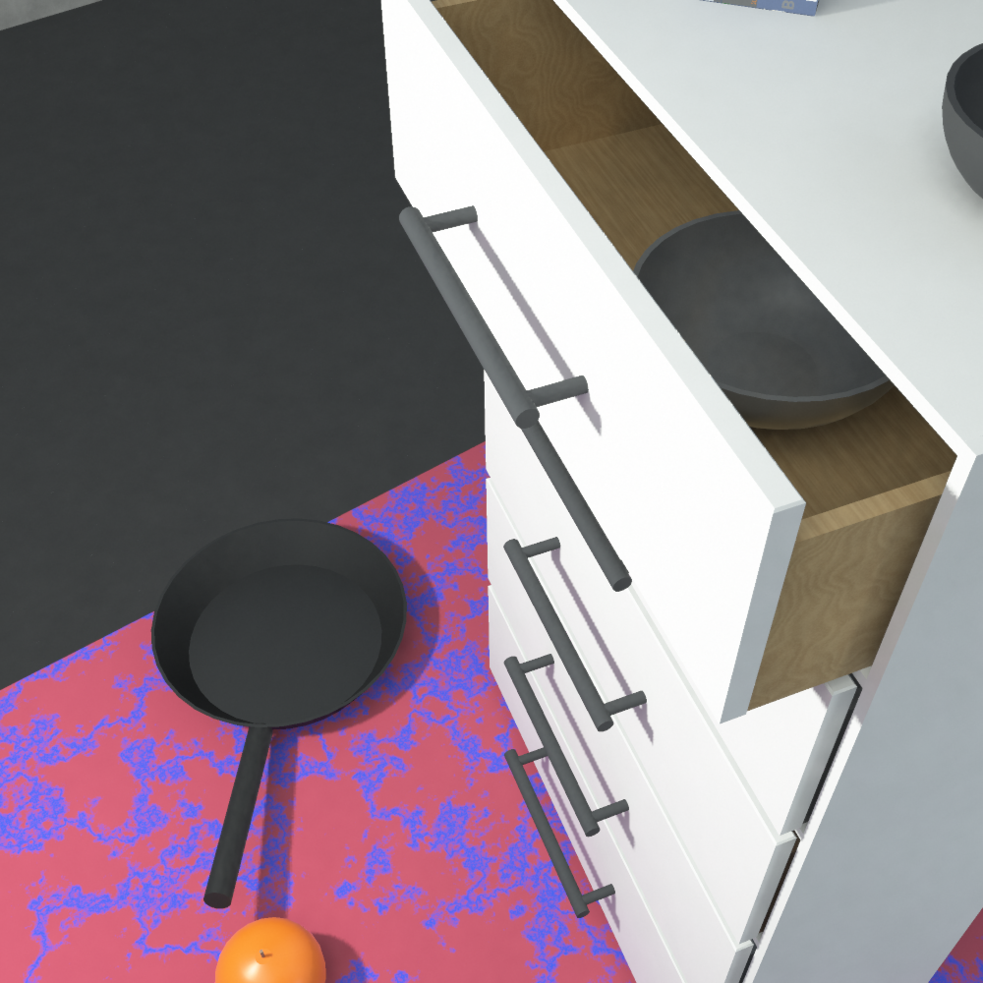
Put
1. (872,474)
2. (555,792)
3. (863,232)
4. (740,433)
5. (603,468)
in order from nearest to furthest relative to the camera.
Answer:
(740,433) < (863,232) < (603,468) < (872,474) < (555,792)

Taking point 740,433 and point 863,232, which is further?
point 863,232

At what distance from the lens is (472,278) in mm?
628

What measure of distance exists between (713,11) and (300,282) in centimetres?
205.8

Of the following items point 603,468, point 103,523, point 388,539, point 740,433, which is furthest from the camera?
point 103,523

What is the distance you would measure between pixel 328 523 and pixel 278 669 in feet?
0.516

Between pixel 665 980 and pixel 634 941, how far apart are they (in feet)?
0.187

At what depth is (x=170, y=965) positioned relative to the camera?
3.212 ft

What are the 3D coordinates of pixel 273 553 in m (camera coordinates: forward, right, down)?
(1.236, -0.221, 0.063)

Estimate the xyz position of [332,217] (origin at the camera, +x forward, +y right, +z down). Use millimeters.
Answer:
(2704, -352, -607)

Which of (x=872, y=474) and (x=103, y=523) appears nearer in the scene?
(x=872, y=474)

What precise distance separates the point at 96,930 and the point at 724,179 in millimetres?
819

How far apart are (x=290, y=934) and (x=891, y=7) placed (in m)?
0.746

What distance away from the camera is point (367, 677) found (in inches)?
45.35

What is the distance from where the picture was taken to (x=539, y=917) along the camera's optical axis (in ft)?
3.288

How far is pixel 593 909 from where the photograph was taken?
3.301 feet

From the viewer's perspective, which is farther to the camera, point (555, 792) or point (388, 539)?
point (388, 539)

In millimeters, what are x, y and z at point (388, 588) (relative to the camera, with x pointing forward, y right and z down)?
(1188, -100, 94)

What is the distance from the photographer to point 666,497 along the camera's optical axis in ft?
1.512

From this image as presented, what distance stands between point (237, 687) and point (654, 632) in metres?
0.576

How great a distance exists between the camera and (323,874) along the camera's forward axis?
3.374 ft

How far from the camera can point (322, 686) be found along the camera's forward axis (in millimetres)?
1146

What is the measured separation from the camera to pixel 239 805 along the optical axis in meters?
1.005
